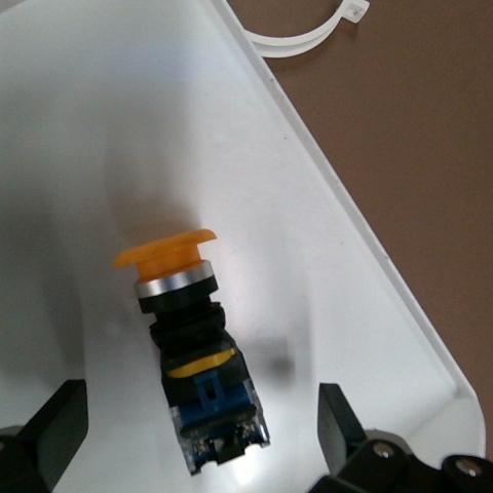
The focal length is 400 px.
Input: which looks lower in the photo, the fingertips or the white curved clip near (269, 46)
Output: the fingertips
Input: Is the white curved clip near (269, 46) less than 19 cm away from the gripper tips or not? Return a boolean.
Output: false
